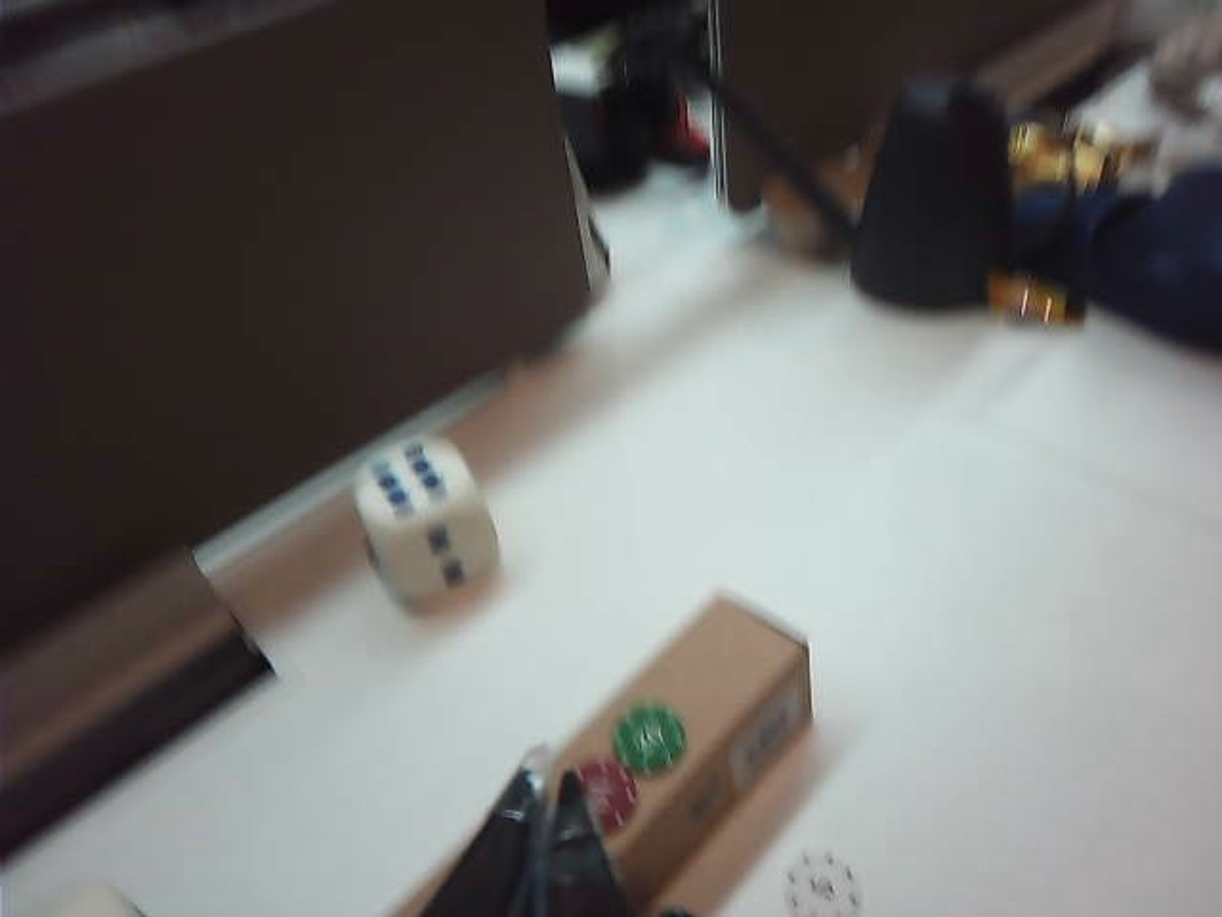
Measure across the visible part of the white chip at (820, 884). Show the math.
Physical size ~ 3.5 cm
Endpoints: (787, 884), (856, 884)
Size in pixels = 856 - 787 = 69 px
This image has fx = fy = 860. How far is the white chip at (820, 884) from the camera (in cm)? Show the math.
Distance = focal length * physical size / size in pixels = 860 * 3.5 / 69 = 43.6 cm
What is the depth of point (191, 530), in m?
0.667
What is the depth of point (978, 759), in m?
0.492
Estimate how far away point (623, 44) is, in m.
1.004
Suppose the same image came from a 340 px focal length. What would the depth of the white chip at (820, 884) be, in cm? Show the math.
Distance = focal length * physical size / size in pixels = 340 * 3.5 / 69 = 17.2 cm
